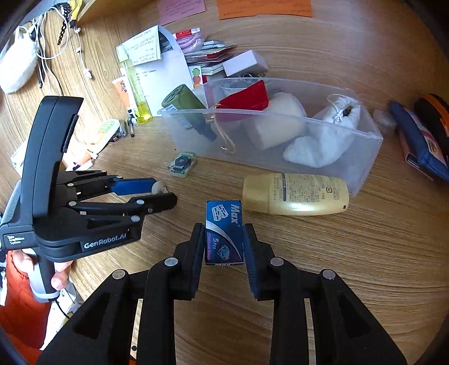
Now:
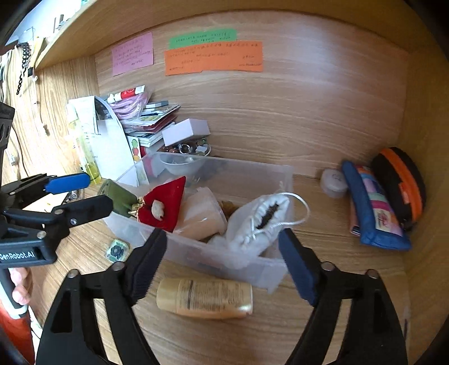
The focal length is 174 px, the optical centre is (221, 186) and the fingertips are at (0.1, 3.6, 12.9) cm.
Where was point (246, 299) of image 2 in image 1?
[342, 189]
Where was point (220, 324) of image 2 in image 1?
[314, 227]
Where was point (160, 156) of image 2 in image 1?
[222, 84]
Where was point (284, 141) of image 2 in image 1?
[336, 78]
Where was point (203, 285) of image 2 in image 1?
[296, 176]
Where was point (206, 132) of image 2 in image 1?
[265, 66]
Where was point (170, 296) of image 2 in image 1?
[261, 190]
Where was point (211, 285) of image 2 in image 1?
[304, 175]
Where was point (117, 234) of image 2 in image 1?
[181, 148]
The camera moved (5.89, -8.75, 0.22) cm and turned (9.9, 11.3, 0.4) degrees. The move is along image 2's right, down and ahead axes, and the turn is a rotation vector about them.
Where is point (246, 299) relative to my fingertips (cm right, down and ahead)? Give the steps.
Same point in image 1: (342, 189)
Lens distortion: too large to triangulate
Estimated depth: about 14.8 cm
Right of the camera: about 2.5 cm
Down from the camera: about 11.3 cm
Offset = (right, down, depth) - fingertips = (2.5, 11.3, 14.8) - (0.1, 3.6, 12.9) = (2.4, 7.7, 1.9) cm
Is that point where the fingertips would close? no
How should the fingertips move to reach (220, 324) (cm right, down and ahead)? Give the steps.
Same point in image 1: (314, 227)
Lens distortion: too large to triangulate
Estimated depth: about 14.5 cm
Right of the camera: about -0.1 cm
Down from the camera: about 15.0 cm
Offset = (right, down, depth) - fingertips = (-0.1, 15.0, 14.5) - (0.1, 3.6, 12.9) = (-0.2, 11.4, 1.6) cm
Is that point where the fingertips would close? no
